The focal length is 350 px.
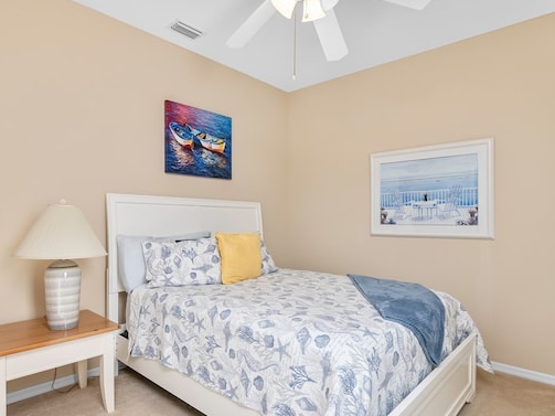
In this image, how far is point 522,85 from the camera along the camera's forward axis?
2728mm

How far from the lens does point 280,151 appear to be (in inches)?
166

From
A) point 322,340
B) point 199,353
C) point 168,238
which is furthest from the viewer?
point 168,238

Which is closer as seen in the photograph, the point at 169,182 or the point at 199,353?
the point at 199,353

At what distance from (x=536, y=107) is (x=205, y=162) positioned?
2.72 meters

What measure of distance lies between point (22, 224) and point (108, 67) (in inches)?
51.5

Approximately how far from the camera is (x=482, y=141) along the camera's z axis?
2866 millimetres

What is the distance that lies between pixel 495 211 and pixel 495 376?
1.27 meters

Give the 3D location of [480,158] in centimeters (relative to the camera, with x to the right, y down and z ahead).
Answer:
(164, -40, 287)

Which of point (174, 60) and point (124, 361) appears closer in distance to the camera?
point (124, 361)

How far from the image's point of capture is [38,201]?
2335mm

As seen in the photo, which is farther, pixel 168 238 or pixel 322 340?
pixel 168 238

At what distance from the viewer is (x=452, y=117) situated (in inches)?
120

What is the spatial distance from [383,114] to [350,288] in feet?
6.18

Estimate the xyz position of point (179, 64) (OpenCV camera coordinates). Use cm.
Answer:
(-87, -127, 316)

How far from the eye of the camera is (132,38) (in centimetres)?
285

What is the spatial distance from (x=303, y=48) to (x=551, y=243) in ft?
8.29

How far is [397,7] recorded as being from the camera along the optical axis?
2579 mm

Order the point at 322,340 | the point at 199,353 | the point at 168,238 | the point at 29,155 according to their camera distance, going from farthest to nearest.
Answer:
the point at 168,238 → the point at 29,155 → the point at 199,353 → the point at 322,340

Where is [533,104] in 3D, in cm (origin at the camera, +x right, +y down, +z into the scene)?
(192, -77, 268)

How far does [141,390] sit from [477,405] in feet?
7.24

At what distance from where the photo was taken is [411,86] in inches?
130

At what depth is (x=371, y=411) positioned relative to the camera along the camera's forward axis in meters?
1.33
